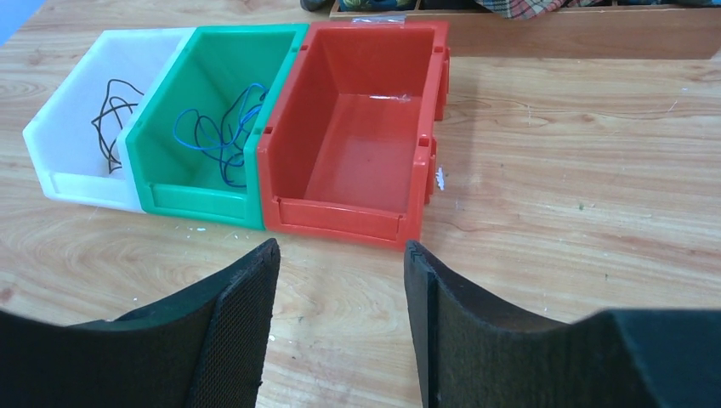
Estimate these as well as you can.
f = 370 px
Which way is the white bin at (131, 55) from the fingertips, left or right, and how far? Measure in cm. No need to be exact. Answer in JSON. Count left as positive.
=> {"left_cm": 24}
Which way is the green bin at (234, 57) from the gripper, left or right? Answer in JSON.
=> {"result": "left"}
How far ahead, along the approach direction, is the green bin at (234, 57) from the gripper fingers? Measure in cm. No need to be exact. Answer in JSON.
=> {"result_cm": 26}
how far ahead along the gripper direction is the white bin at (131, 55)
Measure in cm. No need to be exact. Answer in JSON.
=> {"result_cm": 30}
